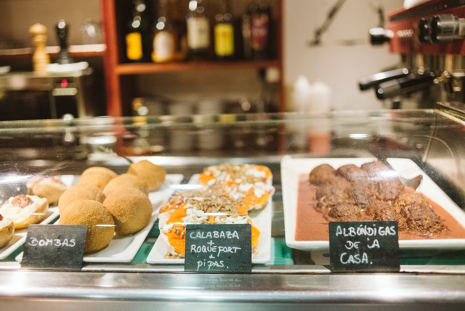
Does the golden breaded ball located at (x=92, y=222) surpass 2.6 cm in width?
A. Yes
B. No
A

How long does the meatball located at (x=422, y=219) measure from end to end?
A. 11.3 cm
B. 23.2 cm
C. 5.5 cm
C

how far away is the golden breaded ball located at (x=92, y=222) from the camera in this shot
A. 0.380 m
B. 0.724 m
B

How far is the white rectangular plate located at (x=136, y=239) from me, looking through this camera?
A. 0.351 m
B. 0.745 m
B

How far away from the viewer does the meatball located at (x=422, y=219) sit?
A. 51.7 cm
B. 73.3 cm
B

